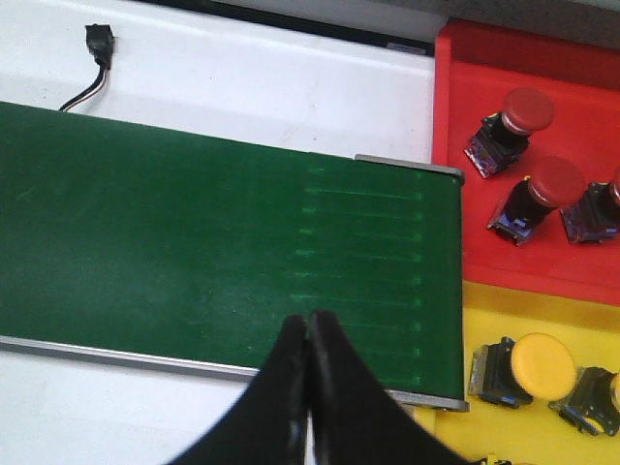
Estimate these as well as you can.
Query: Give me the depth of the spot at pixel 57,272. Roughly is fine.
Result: roughly 11 in
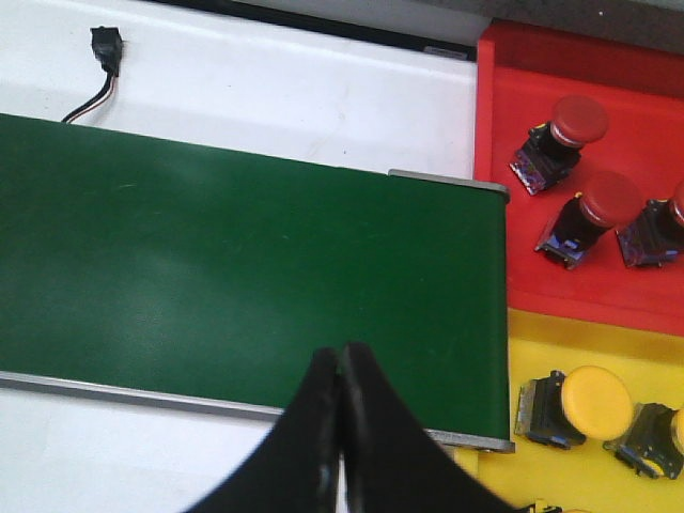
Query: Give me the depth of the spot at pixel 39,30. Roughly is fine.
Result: roughly 17 in
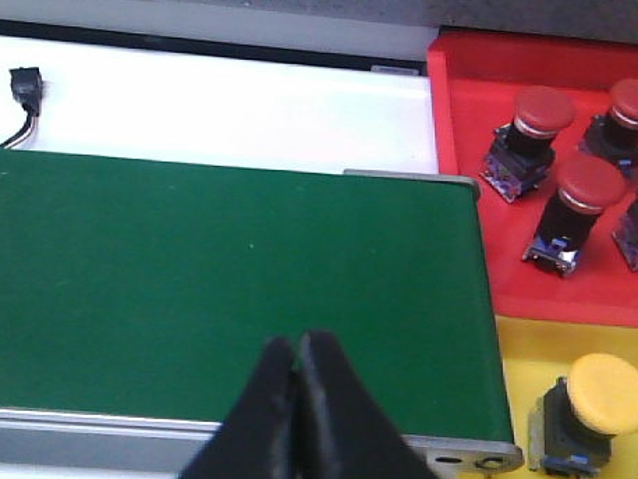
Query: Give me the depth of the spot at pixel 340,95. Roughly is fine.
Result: roughly 21 in
